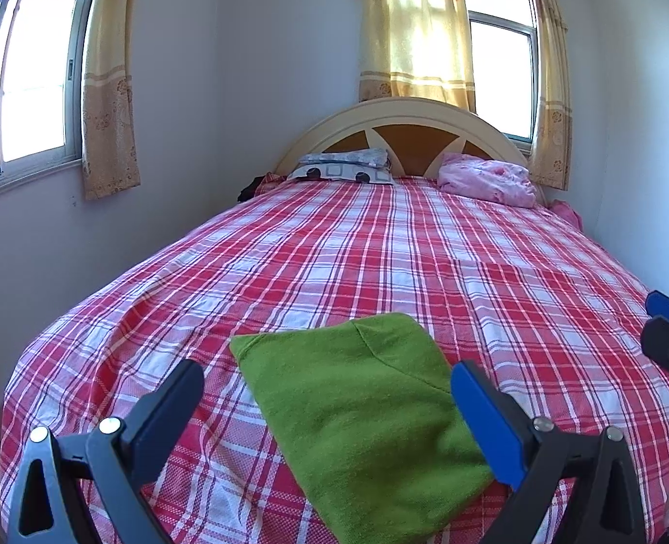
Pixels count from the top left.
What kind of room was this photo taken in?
It was taken in a bedroom with pale walls and windows.
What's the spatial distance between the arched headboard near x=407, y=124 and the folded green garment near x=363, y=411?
About 1.835 metres
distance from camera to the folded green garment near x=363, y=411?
About 0.238 metres
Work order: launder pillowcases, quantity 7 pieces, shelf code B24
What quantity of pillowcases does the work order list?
7 pieces
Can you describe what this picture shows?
Two dark gripper jaws, one with a blue inner pad, are on either side of a green cloth on a bed with a red-and-white plaid cover, with pillows and an arched headboard behind.
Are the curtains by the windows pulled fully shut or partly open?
Partly open
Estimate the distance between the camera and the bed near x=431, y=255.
About 0.673 metres
